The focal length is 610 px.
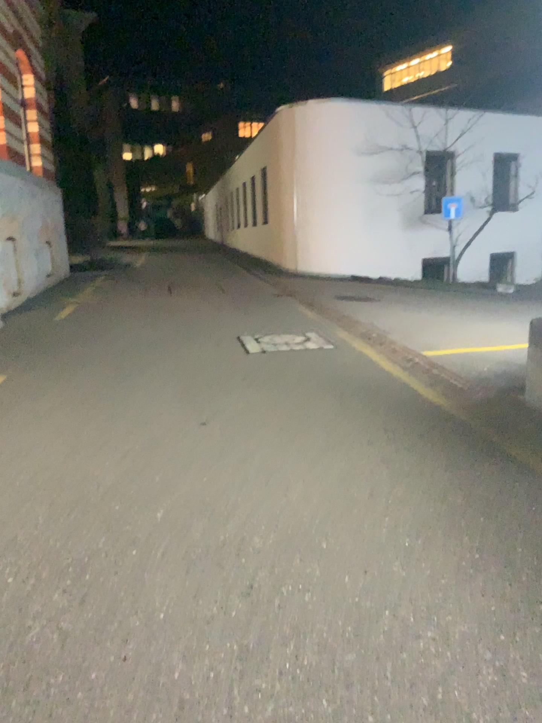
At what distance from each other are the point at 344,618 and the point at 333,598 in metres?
0.13

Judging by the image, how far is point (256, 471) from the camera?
3.69 meters

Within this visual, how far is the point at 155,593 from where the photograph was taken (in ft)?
8.23

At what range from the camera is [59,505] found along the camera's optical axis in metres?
3.28

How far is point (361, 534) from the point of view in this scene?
297cm

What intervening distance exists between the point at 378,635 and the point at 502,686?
444 mm

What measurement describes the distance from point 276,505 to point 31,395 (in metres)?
2.69

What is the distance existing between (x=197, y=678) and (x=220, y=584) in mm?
535

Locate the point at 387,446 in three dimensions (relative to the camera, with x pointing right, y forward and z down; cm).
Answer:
(79, 408, 62)

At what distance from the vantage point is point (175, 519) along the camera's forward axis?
10.2 feet

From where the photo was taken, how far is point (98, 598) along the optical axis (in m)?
2.47

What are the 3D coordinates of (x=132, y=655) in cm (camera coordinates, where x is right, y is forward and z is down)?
(-49, 214, 107)

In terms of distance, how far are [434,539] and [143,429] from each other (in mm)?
2253

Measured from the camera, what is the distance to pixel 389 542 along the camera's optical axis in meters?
2.89

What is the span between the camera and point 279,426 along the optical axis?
14.5 feet

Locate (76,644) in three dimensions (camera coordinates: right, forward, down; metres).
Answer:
(-0.71, 2.21, 1.06)

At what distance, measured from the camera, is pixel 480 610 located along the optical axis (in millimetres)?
2398
